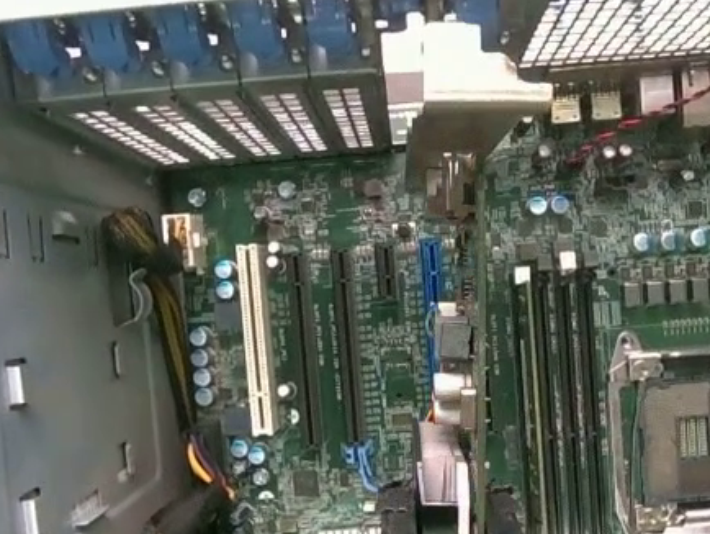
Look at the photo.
What depth would a depth sensor at the camera report for the point at x=148, y=310? [cm] Digits only. Answer: 26.5
Distance of the point at x=179, y=118 from the lens? [cm] Digits only. Answer: 22.7
Estimate the depth separation of the point at x=318, y=389 relative to the point at x=673, y=18. [cm] Digits only. Answer: 8.0
At what distance from the camera does the point at x=547, y=40 appear? [cm] Digits only. Answer: 23.1
At what distance from the camera does the point at x=36, y=380 appear? [cm] Digits only. Answer: 19.8
I'd like to know the distance between the point at x=36, y=380 and the point at x=547, y=40. [cm] Digits only. Answer: 20.3
Determine the distance from the point at x=534, y=22 to the point at x=673, y=18. [cm] Digits only. Answer: 5.1
